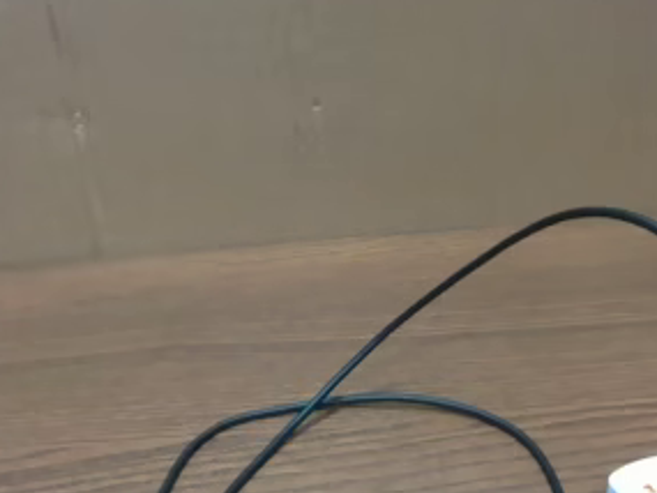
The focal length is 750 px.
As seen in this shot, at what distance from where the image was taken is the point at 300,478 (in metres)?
0.369

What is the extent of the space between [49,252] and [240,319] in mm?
218

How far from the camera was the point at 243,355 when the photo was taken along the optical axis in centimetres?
47.8

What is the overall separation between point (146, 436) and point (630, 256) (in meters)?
0.373

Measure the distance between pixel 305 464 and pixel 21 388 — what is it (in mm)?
201

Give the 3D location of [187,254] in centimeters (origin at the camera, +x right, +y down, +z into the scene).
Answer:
(-11.8, 0.7, 63.2)

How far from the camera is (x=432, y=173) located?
62.0 centimetres

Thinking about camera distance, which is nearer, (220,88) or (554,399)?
(554,399)

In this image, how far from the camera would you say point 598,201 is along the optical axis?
2.074ft

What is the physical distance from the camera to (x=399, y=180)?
2.042 feet

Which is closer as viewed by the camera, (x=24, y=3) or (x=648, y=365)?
(x=648, y=365)

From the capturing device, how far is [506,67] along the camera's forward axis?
587 mm

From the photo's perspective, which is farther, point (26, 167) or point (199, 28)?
point (26, 167)

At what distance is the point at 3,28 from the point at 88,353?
0.263m

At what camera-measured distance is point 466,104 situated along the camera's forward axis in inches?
23.56

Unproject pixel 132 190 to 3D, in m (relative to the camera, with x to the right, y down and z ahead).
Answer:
(-0.162, -0.046, 0.621)

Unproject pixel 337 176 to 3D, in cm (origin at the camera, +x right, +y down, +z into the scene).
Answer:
(0.8, -5.7, 62.0)

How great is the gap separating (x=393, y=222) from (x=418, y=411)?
25.1 cm

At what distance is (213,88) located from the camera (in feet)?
1.936

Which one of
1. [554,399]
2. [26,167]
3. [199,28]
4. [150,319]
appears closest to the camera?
[554,399]

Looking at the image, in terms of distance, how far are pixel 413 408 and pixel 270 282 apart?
0.626ft

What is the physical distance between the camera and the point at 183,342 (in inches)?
19.67

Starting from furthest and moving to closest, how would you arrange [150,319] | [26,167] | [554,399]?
[26,167], [150,319], [554,399]
